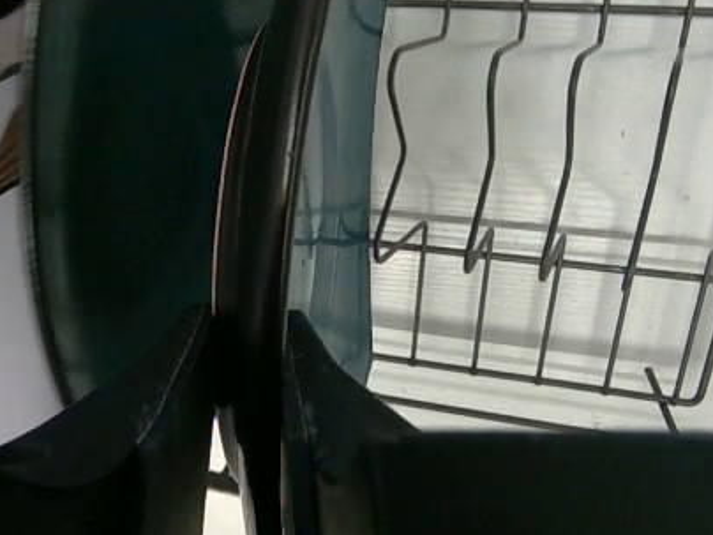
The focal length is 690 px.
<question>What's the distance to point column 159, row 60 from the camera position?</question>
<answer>~15.7 cm</answer>
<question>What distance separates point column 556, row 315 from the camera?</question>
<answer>~35.3 cm</answer>
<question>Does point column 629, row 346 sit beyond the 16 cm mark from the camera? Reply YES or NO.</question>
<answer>YES</answer>
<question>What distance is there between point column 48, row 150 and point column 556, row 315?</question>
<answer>~26.7 cm</answer>
